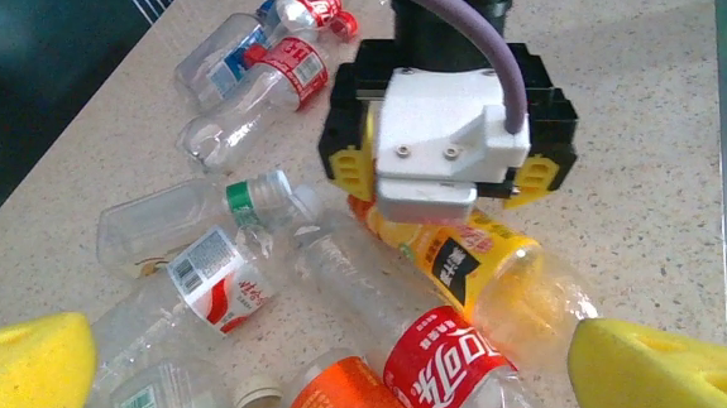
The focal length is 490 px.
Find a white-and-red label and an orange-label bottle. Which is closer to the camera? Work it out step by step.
White-and-red label: pixel (441, 359), depth: about 25.1 cm
Orange-label bottle: pixel (462, 255), depth: about 28.9 cm
Comparison: 25.1 < 28.9
Closer to the camera: white-and-red label
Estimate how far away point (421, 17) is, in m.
0.231
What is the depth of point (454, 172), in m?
0.200
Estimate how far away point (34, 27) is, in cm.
61.5
